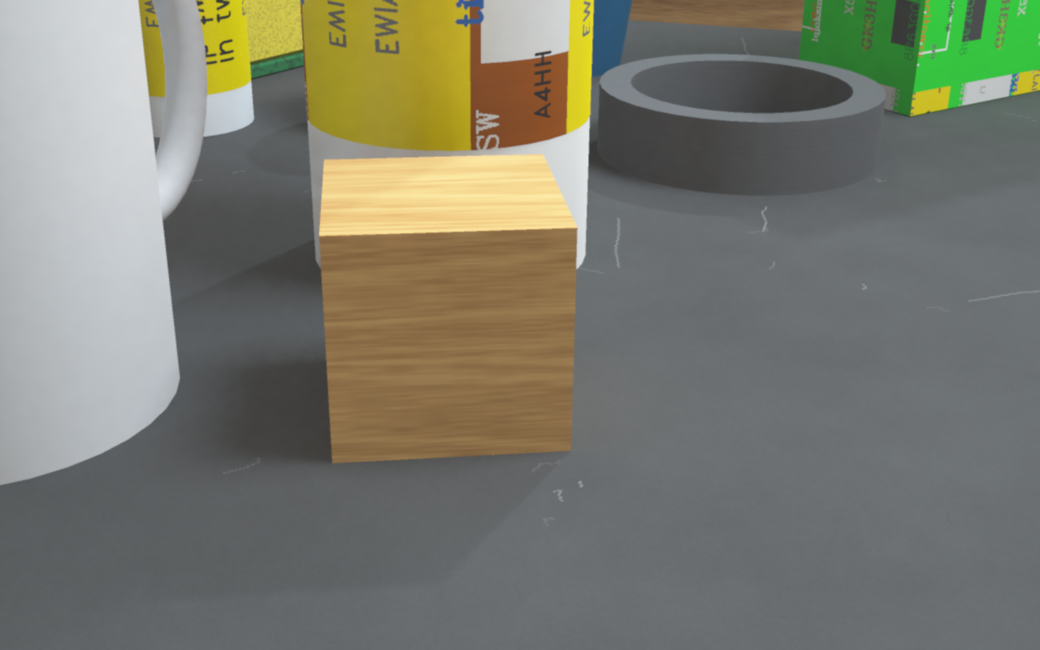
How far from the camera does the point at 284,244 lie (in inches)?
14.47

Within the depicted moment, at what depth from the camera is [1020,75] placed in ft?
1.737

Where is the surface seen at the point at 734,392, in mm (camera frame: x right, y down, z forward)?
(47, 15, 285)

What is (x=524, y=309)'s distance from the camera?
9.73 inches

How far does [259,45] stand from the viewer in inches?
21.44

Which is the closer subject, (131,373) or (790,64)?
(131,373)

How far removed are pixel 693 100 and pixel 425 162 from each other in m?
0.229

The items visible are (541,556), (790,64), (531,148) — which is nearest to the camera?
(541,556)

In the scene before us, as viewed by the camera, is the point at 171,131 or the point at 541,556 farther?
the point at 171,131

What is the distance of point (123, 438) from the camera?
0.861 feet

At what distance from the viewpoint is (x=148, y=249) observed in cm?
26.1

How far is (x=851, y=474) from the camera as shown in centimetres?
25.4

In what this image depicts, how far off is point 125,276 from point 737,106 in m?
0.292

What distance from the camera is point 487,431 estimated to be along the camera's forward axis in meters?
0.257

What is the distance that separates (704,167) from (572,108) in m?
0.094

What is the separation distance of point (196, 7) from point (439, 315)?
0.382 ft

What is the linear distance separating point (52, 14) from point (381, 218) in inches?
2.67

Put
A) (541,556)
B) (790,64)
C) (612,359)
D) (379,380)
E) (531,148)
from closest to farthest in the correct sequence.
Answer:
1. (541,556)
2. (379,380)
3. (612,359)
4. (531,148)
5. (790,64)

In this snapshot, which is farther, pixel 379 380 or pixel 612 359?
pixel 612 359

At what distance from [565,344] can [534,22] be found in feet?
0.313

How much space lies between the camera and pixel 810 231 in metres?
0.381

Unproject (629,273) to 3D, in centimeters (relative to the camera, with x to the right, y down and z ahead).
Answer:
(3.0, -1.4, 35.0)

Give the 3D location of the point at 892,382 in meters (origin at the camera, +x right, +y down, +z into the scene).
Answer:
(0.084, 0.013, 0.291)
